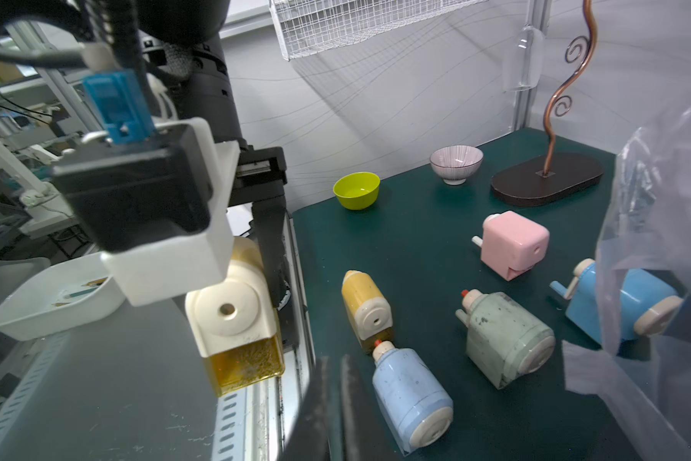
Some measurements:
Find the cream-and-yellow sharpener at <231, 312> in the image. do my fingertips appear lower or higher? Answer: Lower.
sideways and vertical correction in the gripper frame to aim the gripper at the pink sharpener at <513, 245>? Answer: 0.254 m to the right / 0.101 m down.
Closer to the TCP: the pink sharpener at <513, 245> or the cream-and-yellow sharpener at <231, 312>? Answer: The cream-and-yellow sharpener.
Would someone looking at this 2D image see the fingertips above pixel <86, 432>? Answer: Yes.
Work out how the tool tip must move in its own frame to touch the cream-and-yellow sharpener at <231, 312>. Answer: 0.059 m to the left / 0.021 m down / 0.049 m forward.
